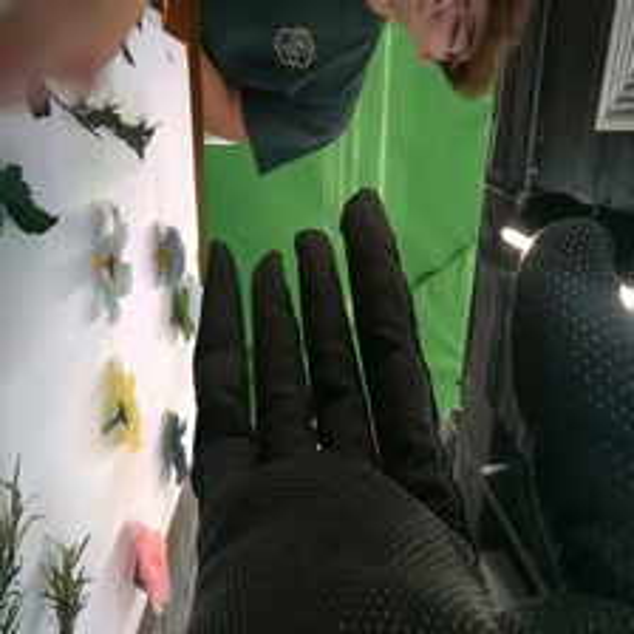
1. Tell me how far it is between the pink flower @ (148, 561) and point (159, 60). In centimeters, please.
26.7 cm.
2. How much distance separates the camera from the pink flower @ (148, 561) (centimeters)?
25.8 cm.
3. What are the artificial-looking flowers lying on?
The flowers are lying on a white surface.
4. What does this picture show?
A black gloved hand or gripper with textured fingers reaches out beside scattered flowers, with a person in a dark shirt and a green backdrop behind it.
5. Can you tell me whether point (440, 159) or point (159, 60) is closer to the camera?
Point (159, 60).
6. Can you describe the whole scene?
The view appears turned on its side, with a white surface holding colorful flowers and green sprigs along the left. Black, textured fingers fill the middle, and another black textured shape is at the right. Behind them are a person in a dark T-shirt, a bright green backdrop and a dark area with lights.
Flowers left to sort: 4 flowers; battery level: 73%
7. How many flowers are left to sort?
There are 4 flowers left to sort.
